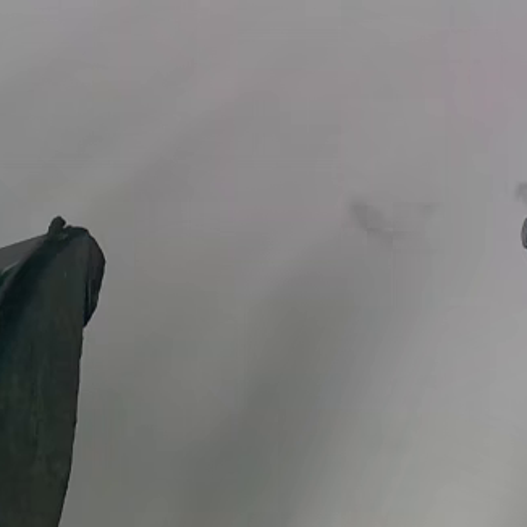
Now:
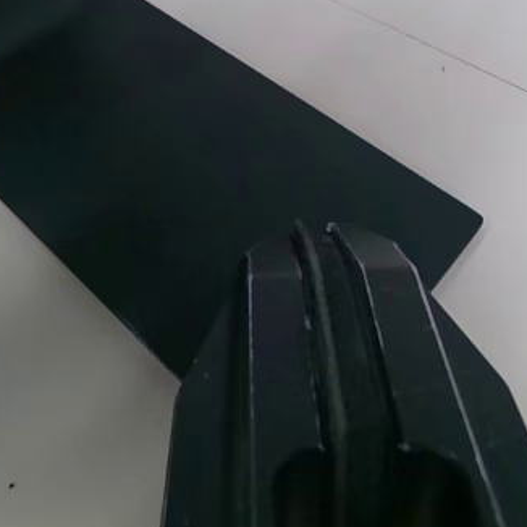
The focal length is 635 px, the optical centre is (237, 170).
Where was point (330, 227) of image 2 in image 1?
on the gripper
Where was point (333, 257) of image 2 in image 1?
on the gripper
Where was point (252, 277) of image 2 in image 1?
on the gripper
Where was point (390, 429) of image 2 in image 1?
on the gripper
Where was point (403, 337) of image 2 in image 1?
on the gripper
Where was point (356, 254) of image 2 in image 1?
on the gripper
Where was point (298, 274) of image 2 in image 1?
on the gripper
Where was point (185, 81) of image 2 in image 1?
out of view
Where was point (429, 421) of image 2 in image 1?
on the gripper
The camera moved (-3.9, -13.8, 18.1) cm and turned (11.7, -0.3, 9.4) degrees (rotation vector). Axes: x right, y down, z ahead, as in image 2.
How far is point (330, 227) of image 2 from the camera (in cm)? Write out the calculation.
Same point in image 1: it moves with the camera, so can't triangulate
Depth: about 9.2 cm
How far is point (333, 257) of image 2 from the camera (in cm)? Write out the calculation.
Same point in image 1: it moves with the camera, so can't triangulate
Depth: about 7.6 cm
